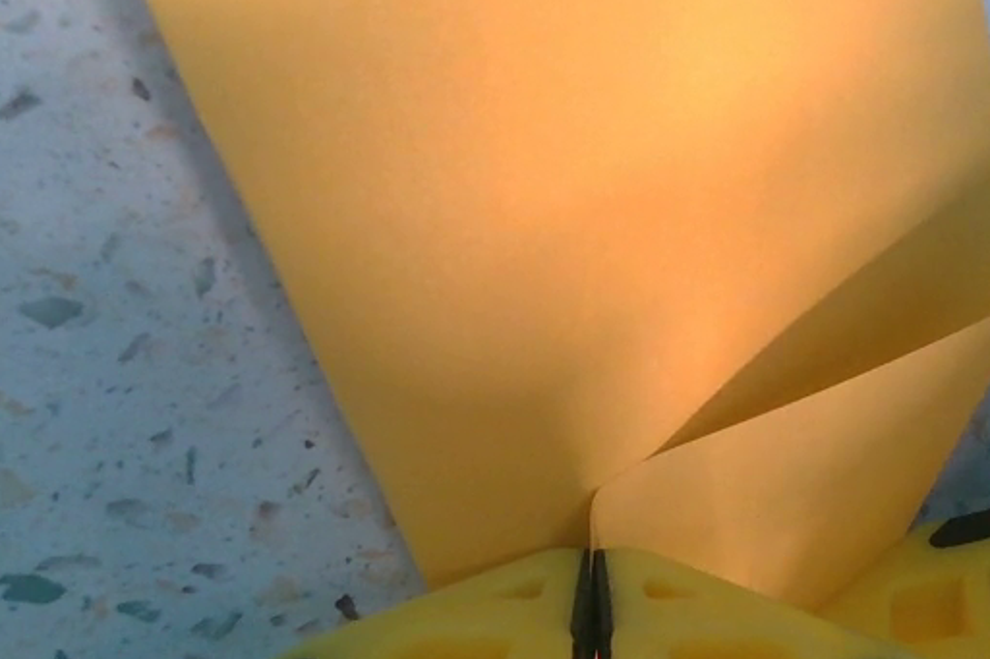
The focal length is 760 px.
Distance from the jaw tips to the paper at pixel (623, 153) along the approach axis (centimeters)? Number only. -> 1.7
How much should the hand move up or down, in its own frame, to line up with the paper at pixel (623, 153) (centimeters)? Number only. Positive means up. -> 5.0
